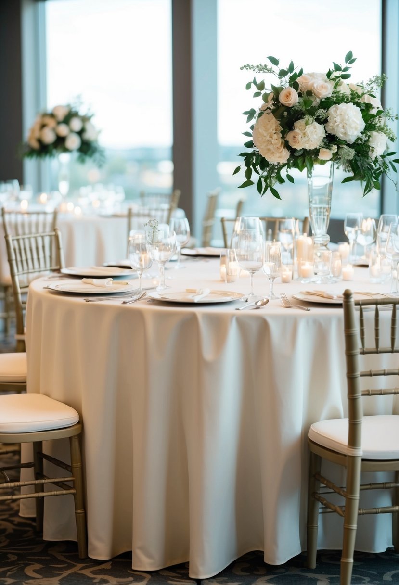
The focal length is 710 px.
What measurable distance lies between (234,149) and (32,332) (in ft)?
18.8

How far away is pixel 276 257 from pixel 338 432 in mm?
664

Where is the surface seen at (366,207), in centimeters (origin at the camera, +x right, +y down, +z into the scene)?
(159, -81, 681)

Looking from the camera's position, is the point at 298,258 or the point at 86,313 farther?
the point at 298,258

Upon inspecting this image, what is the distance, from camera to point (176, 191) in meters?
7.59

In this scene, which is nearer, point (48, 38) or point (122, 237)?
point (122, 237)

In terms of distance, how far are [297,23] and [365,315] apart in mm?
5679

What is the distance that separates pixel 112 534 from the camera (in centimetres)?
263

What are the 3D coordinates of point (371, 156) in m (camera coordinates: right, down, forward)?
(0.71, -0.57, 2.96)

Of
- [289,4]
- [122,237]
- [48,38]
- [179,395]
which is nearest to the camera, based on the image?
[179,395]

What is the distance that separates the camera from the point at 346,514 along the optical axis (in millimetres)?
2199

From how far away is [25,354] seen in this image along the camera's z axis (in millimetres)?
3350

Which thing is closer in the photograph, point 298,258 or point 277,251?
point 277,251

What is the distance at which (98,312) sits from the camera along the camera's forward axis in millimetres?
2518

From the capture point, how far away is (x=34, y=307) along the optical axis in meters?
2.88

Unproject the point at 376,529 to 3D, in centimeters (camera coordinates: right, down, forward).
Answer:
(64, 86, 259)

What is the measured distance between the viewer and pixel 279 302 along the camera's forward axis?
2553mm

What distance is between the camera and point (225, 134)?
8.20 meters

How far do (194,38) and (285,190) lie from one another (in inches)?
75.5

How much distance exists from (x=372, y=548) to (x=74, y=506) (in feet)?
3.70

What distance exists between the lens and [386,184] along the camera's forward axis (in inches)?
247

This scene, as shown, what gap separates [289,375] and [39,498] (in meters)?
1.23

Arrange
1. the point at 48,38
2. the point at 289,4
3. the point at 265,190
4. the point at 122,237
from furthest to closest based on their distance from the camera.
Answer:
1. the point at 48,38
2. the point at 289,4
3. the point at 122,237
4. the point at 265,190
